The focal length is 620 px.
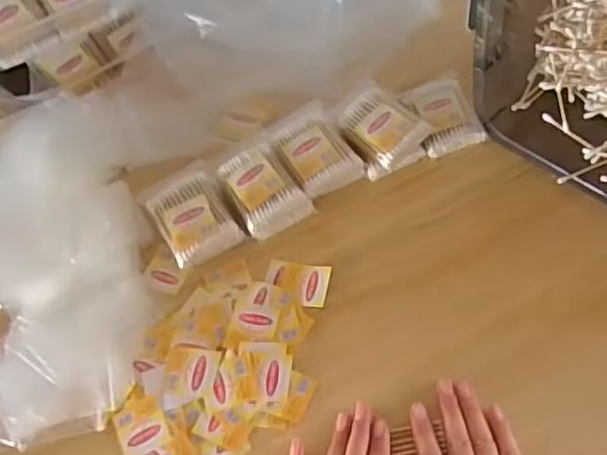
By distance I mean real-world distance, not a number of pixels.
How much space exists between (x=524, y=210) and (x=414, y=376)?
182 millimetres

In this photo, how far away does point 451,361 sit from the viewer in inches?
19.25

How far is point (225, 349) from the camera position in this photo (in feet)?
1.74

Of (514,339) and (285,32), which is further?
(285,32)

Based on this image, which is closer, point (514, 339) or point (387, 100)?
point (514, 339)

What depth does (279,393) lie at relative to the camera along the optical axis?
50.4 cm

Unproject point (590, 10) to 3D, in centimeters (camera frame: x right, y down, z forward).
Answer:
(24.1, -18.2, 50.4)

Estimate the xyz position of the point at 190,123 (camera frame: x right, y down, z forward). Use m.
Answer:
(-0.107, -0.101, 0.667)

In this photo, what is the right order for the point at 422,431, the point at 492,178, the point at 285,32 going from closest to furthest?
the point at 422,431, the point at 492,178, the point at 285,32

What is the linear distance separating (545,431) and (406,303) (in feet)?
0.51

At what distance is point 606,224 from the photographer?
0.51m

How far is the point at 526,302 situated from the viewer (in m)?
0.50

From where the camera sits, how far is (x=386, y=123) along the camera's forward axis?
0.57 meters

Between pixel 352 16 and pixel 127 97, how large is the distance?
9.47 inches

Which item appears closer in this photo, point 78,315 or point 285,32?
point 78,315

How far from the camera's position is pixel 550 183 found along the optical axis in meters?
0.54

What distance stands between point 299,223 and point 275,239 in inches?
1.02

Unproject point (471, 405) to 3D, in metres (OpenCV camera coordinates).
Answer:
(0.130, 0.138, 0.454)

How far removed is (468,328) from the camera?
1.639 feet

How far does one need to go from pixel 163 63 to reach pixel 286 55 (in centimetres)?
12.0

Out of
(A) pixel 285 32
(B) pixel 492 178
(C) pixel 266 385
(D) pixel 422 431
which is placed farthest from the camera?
(A) pixel 285 32

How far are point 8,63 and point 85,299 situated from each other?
0.789 feet

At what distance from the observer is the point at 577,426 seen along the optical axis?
17.19 inches
